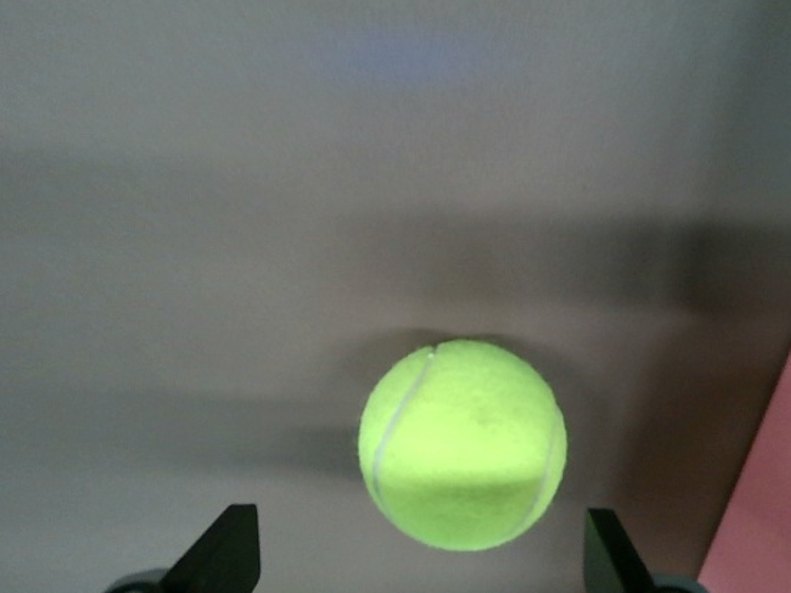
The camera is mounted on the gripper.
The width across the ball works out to 63 mm.
